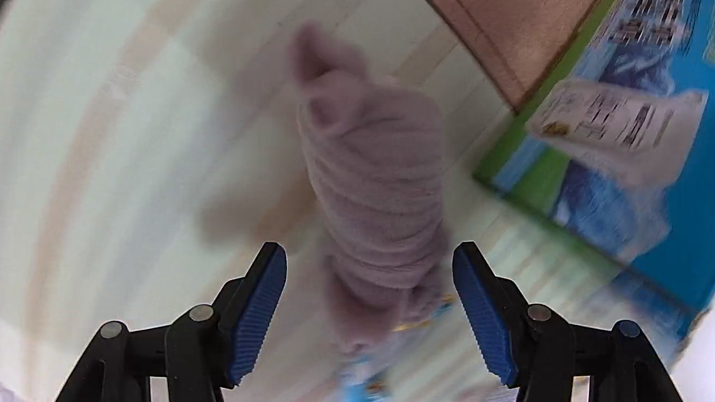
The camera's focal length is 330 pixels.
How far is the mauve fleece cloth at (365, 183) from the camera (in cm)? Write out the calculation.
True span: about 3.7 cm
Endpoints: (314, 192), (444, 170)
Apparent span = sqrt((444 - 314)^2 + (192 - 170)^2) = 132 px
Depth = focal length * true span / apparent span = 330 * 3.7 / 132 = 9.2 cm
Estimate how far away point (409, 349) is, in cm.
15.9
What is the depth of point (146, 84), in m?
0.09
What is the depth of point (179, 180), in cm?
10.1
